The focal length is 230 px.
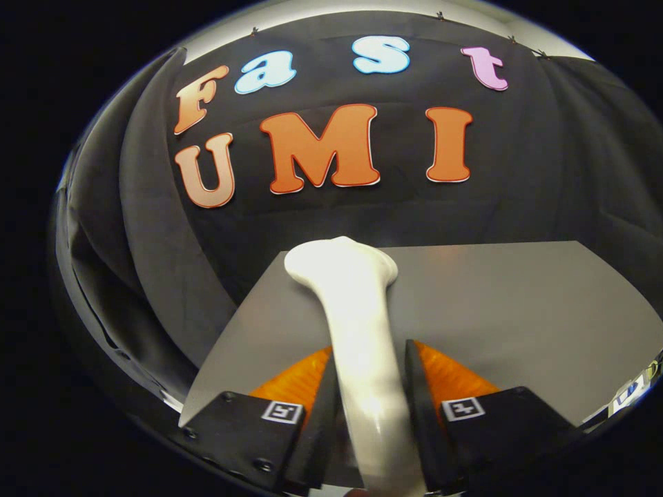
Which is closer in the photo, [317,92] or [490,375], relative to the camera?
[490,375]

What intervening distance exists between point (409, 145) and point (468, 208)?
1.255ft

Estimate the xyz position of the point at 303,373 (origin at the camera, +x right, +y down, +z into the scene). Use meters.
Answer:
(-0.019, 0.076, 0.104)

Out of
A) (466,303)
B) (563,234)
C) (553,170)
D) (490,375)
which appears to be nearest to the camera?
(490,375)

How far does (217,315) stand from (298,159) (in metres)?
0.796

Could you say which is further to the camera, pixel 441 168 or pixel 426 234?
pixel 426 234

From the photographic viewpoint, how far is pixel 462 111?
58.1 cm

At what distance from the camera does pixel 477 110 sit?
56.6cm

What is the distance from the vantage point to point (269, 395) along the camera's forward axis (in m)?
0.080

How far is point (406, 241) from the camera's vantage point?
890mm

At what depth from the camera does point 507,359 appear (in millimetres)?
109

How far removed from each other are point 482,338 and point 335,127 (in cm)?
77.7

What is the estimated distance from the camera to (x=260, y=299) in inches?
9.42

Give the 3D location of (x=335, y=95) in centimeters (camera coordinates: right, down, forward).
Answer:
(-2.0, -60.0, 60.6)

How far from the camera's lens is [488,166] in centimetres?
67.8

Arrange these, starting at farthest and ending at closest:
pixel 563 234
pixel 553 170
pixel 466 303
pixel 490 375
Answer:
pixel 563 234, pixel 553 170, pixel 466 303, pixel 490 375

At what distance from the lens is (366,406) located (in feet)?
0.276

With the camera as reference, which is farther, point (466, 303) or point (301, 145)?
point (301, 145)

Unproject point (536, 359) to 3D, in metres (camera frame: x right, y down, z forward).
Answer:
(0.149, 0.097, 0.096)

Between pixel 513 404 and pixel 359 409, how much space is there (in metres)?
0.073

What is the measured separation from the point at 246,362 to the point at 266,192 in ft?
2.476

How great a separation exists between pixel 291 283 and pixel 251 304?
2.22 inches

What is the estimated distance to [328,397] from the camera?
8.2 cm
